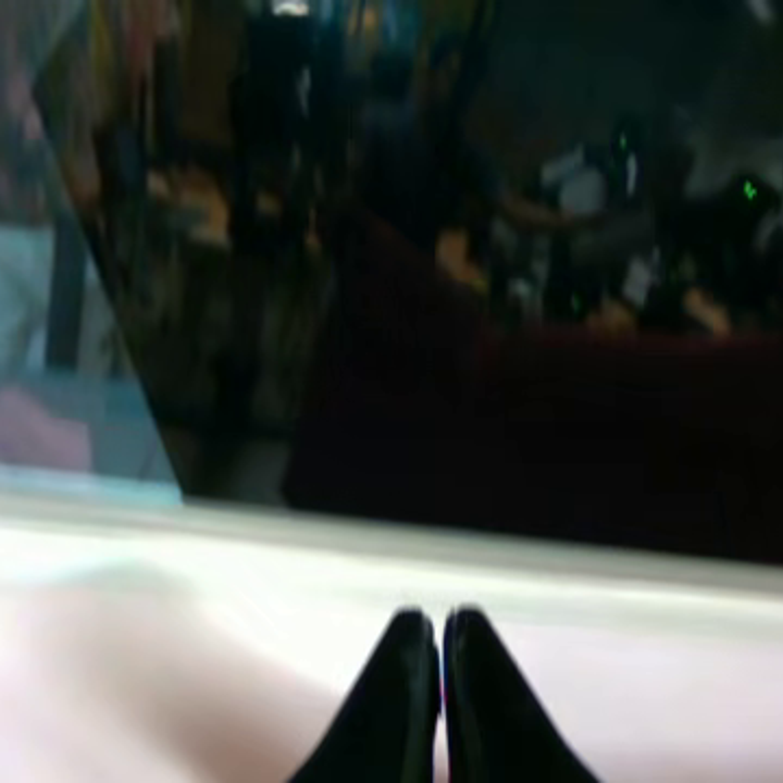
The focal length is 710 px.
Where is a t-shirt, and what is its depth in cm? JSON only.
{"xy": [418, 177], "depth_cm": 38.2}
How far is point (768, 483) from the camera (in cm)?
53.3
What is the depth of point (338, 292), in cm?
40.5
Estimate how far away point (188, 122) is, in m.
0.347
